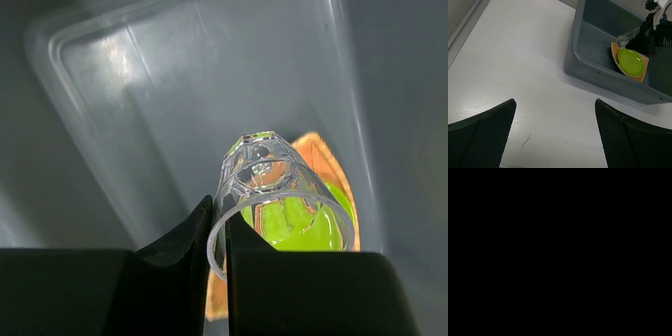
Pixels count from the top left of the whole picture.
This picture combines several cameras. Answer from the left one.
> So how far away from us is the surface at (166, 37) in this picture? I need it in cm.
About 26.4 cm
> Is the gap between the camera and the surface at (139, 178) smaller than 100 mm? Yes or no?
No
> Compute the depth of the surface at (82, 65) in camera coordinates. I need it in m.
About 0.250 m
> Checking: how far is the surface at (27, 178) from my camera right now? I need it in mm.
About 179 mm
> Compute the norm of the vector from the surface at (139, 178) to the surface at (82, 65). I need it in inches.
About 4.7 in
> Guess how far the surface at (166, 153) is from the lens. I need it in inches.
About 11.5 in
